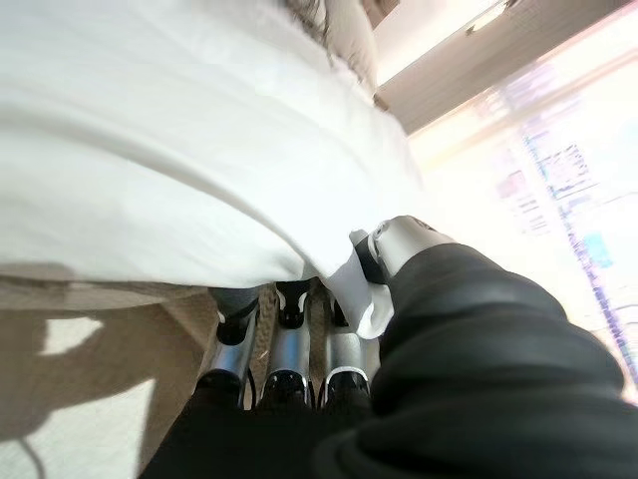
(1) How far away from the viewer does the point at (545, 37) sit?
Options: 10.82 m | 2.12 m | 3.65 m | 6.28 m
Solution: 2.12 m
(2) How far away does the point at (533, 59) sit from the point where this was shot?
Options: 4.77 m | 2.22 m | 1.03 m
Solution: 2.22 m
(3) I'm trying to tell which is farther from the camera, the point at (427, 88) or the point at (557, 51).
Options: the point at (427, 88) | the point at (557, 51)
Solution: the point at (427, 88)
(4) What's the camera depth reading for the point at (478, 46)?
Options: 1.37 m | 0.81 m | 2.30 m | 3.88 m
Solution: 2.30 m
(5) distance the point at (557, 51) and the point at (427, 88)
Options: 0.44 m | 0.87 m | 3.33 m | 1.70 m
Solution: 0.87 m
